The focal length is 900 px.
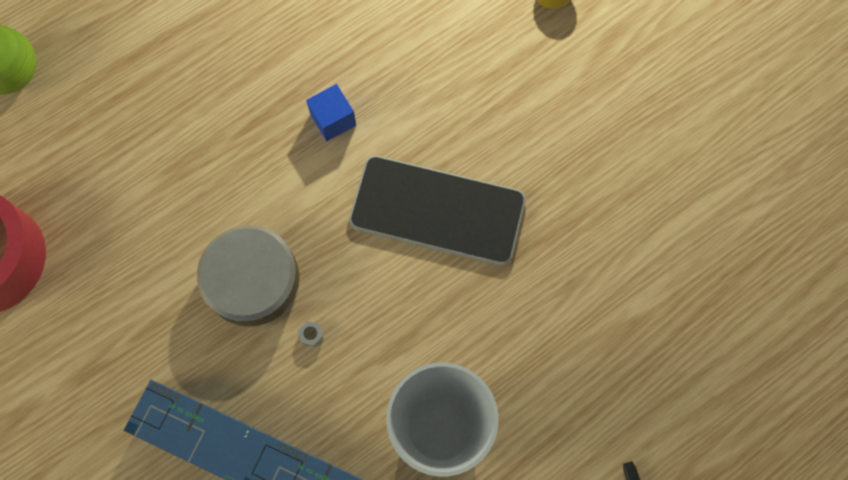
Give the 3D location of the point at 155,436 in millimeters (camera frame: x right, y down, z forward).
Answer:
(-218, 160, 731)

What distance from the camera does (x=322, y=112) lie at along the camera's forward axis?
2.672ft

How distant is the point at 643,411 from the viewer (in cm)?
77.3

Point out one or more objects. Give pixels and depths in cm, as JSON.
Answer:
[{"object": "nut", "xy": [305, 329], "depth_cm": 78.5}, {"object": "phone", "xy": [438, 210], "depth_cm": 81.4}]

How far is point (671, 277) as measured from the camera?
806mm

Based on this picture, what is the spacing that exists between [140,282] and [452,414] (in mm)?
301

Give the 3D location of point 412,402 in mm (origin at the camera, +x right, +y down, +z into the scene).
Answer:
(-9, 134, 743)

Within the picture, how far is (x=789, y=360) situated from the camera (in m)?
0.785

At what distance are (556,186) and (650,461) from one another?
0.840ft

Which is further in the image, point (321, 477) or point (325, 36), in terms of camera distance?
point (325, 36)

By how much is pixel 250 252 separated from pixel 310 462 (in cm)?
18.5

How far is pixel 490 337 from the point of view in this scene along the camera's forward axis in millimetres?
791

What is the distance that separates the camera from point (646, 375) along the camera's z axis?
2.564ft

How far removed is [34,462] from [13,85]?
33.9 centimetres

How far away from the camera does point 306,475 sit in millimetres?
723

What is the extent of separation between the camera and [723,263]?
2.655ft

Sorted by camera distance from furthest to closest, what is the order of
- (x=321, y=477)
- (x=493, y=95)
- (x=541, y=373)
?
(x=493, y=95), (x=541, y=373), (x=321, y=477)

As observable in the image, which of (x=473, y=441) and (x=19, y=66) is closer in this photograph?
(x=473, y=441)
